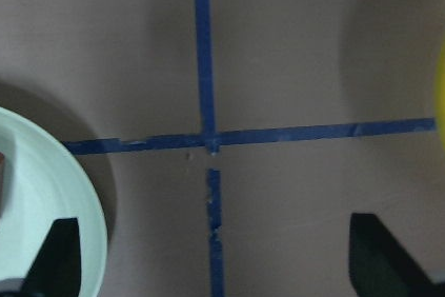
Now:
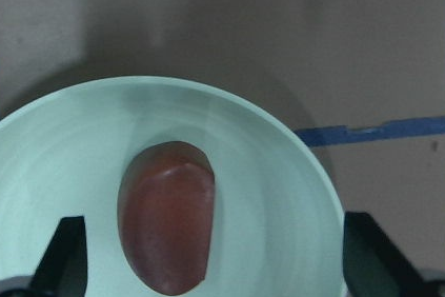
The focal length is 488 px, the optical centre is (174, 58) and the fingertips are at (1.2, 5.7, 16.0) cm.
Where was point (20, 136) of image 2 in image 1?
out of view
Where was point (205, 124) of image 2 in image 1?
[7, 134]
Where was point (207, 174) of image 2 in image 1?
out of view
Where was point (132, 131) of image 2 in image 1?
out of view
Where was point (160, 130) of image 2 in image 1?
out of view
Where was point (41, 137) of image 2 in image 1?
out of view
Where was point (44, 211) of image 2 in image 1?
out of view
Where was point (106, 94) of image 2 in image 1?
out of view
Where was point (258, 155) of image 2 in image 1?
[45, 159]
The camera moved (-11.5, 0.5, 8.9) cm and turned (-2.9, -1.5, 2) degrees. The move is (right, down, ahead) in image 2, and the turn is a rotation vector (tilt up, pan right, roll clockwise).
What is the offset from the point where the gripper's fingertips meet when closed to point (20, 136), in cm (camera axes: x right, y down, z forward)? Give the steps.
In image 1: out of view, so can't triangulate
Depth: about 22.1 cm
Right of the camera = (x - centre x) * depth / focal length = (20 - 174) * 22.1 / 488 = -7.0 cm
Down from the camera = (y - centre y) * depth / focal length = (136 - 58) * 22.1 / 488 = 3.5 cm
Offset = (right, down, depth) - fingertips = (-7.0, 3.5, 22.1) - (1.2, 5.7, 16.0) = (-8.2, -2.2, 6.1) cm
If I closed now, would that point be between the fingertips? no
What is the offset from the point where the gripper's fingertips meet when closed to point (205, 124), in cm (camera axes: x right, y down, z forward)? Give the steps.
In image 1: (7, 134)
Lens distortion: small
Without the rotation = (7, 134) rotated by (2.9, 1.5, -2) degrees = (25, 114)
Parallax in x = 25 - 205 = -180 px
Pixels from centre = 25 - 174 = -149 px
Depth = (focal length * move right - pixels from centre * move ahead) / parallax = (488 * (-11.5) - (-149) * 8.9) / (-180) = (-5612 - (-1326.1)) / (-180) = -4285.9 / (-180) = 23.8 cm
Right of the camera = (x - centre x) * depth / focal length = (205 - 174) * 23.8 / 488 = 1.5 cm
Down from the camera = (y - centre y) * depth / focal length = (124 - 58) * 23.8 / 488 = 3.2 cm
Offset = (right, down, depth) - fingertips = (1.5, 3.2, 23.8) - (1.2, 5.7, 16.0) = (0.3, -2.5, 7.8) cm
If I closed now, would that point be between the fingertips? no
